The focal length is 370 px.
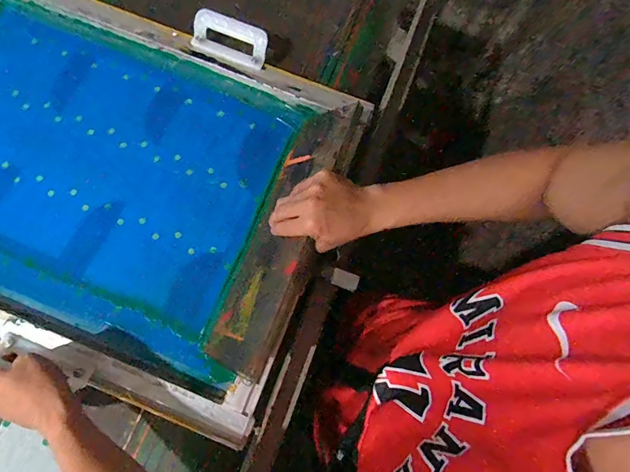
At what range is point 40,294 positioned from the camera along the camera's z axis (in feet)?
1.575

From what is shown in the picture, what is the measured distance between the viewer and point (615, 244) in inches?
10.33

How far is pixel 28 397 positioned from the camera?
354 millimetres

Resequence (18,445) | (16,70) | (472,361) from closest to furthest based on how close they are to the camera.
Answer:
(472,361) < (18,445) < (16,70)

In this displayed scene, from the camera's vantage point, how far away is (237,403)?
460 millimetres

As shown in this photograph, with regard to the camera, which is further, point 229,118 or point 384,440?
point 229,118

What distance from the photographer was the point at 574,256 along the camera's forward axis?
0.277 meters

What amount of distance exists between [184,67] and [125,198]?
240 millimetres

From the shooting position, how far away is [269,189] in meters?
0.564

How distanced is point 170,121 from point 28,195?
0.240m

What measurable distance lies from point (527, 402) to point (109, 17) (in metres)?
0.752

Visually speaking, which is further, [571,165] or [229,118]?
[229,118]

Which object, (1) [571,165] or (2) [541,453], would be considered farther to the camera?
(1) [571,165]

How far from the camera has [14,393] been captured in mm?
353

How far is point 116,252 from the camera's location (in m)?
0.516

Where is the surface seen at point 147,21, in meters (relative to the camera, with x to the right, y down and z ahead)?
(-0.281, -0.357, 0.596)

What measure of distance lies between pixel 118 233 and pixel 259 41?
37.2 centimetres

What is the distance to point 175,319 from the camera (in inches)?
19.73

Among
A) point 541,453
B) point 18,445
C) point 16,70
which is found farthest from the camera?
point 16,70

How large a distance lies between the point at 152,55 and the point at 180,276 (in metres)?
0.373

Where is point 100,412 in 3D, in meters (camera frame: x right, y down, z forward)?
(-0.276, 0.226, 0.454)

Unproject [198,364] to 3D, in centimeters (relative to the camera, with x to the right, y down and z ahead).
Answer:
(-15.7, 17.1, 48.5)

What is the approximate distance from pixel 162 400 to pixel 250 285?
0.176m
